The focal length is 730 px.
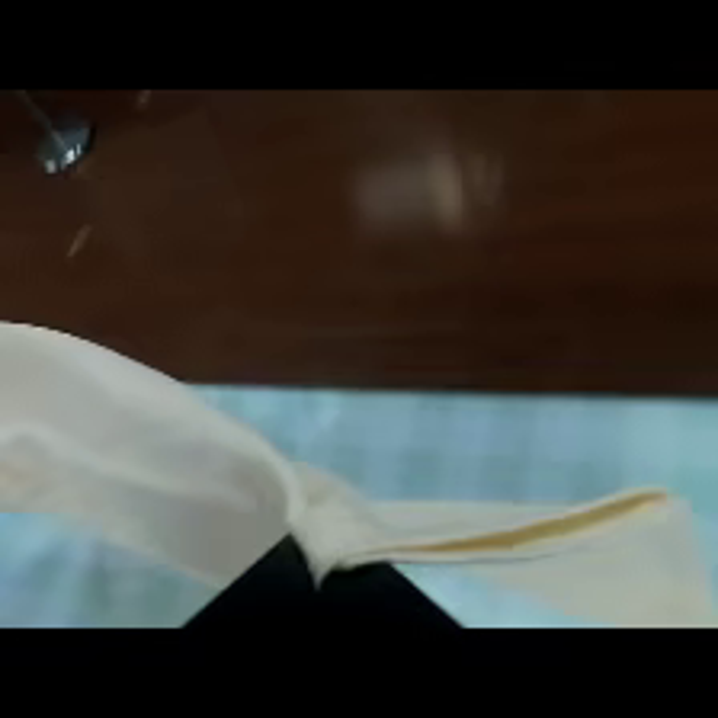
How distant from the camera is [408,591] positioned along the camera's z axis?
0.145m

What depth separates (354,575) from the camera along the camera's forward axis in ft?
0.518

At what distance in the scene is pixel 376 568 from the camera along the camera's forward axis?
157 mm

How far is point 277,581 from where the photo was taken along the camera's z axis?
5.98 inches
